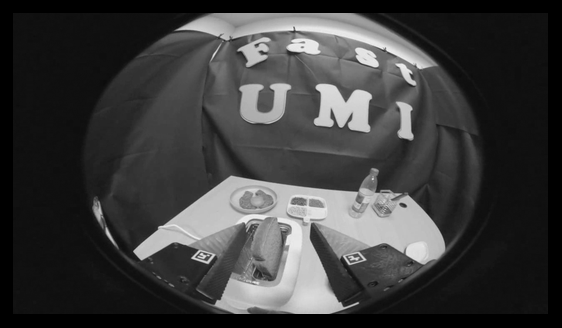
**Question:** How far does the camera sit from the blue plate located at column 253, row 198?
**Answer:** It's about 52.1 cm away.

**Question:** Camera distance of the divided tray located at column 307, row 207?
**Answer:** 51.3 cm.

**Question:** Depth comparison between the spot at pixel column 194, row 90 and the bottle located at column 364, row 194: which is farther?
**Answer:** I think the spot at pixel column 194, row 90.

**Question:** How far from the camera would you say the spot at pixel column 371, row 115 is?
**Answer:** Close to 64.9 cm.

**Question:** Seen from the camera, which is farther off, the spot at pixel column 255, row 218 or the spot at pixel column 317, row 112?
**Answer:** I think the spot at pixel column 317, row 112.

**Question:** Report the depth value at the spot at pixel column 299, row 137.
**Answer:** It's roughly 74.8 cm from the lens.

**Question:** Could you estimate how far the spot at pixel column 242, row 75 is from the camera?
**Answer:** Depth: 65.2 cm.

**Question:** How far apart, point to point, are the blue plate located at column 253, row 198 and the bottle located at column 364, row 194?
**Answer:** approx 43.2 cm

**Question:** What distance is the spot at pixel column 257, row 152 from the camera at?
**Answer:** Approximately 78.5 cm.

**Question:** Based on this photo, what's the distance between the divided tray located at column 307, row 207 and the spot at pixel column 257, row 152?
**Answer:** Roughly 46.8 cm.

